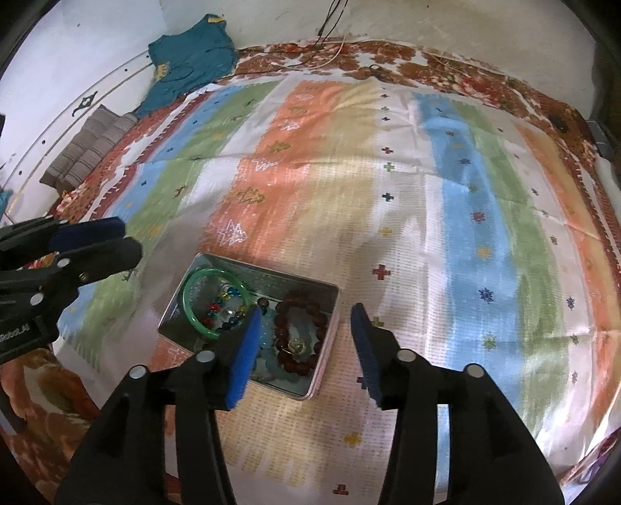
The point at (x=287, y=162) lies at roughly 14 inches from the camera.
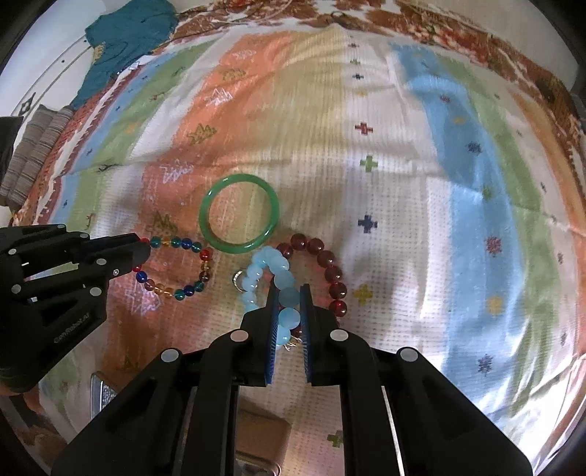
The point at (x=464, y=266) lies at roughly 6 inches from the camera.
